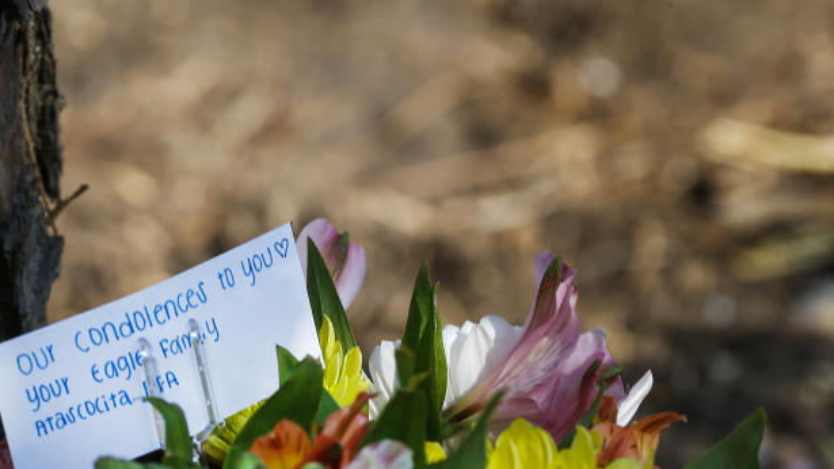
How far is it from the white condolence card at x=151, y=358 over to the pink alstroemeria at x=541, y=361? Answer in a sentence. The white condolence card at x=151, y=358 and the pink alstroemeria at x=541, y=361 sit about 114 millimeters from each other.
Not the length, the width: how wide is the pink alstroemeria at x=541, y=361? Answer in a sentence. The physical width of the pink alstroemeria at x=541, y=361 comes out to 49 millimeters.
wondering how long the white condolence card is
Answer in a sentence. The actual length of the white condolence card is close to 99 millimeters.
